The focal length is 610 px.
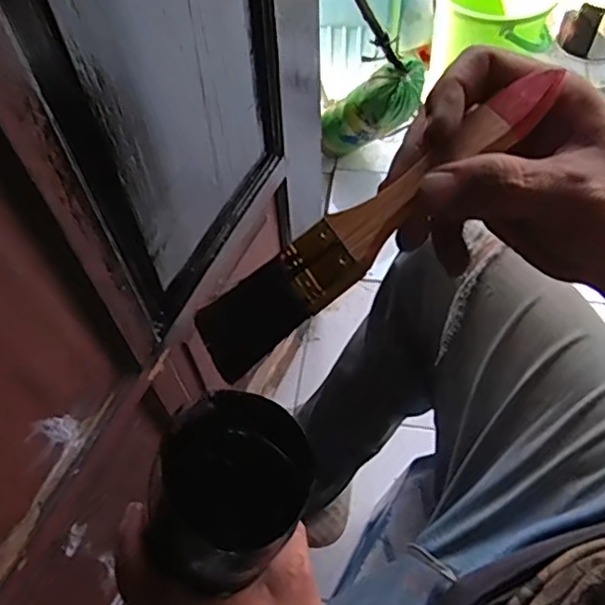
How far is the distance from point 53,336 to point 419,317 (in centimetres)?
33.1

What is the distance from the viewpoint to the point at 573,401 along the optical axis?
0.468 m

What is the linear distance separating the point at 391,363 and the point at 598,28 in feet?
4.392

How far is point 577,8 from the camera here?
1.582m

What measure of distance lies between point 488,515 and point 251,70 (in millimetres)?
467

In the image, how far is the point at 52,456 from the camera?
513mm

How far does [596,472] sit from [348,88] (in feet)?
4.276

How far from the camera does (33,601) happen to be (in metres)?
0.580

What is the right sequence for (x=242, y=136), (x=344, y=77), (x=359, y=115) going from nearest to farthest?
(x=242, y=136), (x=359, y=115), (x=344, y=77)

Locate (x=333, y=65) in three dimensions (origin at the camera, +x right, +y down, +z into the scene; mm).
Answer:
(76, -592, 1528)

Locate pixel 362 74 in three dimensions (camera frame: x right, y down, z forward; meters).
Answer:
(0.150, -0.575, 1.541)

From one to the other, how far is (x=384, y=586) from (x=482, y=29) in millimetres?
1211

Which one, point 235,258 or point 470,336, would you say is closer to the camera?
point 470,336

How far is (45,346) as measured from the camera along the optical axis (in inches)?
16.36

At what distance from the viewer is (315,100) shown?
75.0 centimetres

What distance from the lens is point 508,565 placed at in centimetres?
39.3

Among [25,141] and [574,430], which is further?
[574,430]

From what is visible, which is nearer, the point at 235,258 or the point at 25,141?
the point at 25,141

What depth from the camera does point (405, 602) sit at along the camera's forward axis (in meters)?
0.438

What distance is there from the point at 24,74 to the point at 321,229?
0.209 m

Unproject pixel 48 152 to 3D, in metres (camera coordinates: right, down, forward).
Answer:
(-0.156, -0.093, 0.372)

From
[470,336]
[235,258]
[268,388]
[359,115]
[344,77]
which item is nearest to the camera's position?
[470,336]

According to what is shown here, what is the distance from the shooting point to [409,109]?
1170 mm
